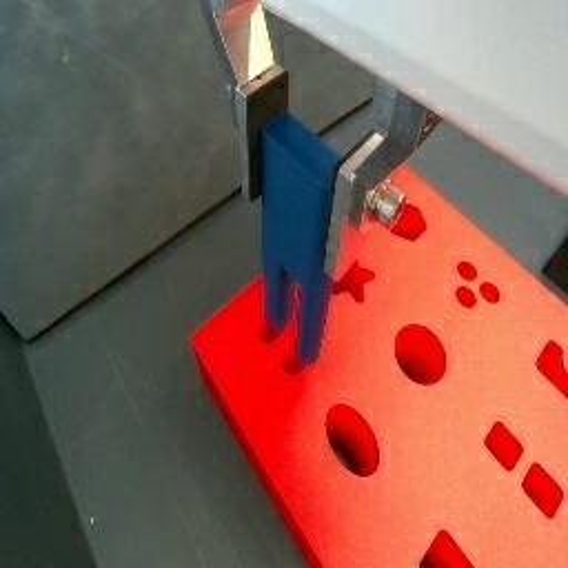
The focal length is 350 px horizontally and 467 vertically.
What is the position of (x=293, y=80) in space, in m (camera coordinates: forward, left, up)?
(0.389, -0.019, 0.173)

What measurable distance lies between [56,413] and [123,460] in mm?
63

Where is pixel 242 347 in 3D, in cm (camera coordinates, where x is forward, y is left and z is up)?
(23.8, 2.4, -3.1)

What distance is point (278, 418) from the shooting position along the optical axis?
0.710 feet

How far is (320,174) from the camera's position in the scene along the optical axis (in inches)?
4.85

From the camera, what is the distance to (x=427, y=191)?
308mm

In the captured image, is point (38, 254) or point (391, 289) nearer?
point (391, 289)

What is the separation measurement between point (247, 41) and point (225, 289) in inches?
8.28

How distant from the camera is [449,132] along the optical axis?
1.410ft

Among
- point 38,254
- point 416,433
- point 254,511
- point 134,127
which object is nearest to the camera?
point 416,433

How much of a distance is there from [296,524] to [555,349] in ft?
0.671

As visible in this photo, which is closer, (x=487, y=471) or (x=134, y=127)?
(x=487, y=471)

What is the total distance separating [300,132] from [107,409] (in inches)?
8.85

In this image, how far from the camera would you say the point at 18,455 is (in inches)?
8.42

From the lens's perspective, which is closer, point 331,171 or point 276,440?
point 331,171

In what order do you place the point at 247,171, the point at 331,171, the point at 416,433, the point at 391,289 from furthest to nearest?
the point at 391,289
the point at 416,433
the point at 247,171
the point at 331,171

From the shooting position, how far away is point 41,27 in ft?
0.903

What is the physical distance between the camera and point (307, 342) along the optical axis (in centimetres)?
18.4

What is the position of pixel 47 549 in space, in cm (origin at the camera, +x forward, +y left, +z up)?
(19.3, 12.8, -11.0)

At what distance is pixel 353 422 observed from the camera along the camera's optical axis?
22.5cm

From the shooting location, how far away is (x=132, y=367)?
0.927 feet

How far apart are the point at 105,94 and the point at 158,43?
0.061m

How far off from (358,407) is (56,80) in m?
0.303
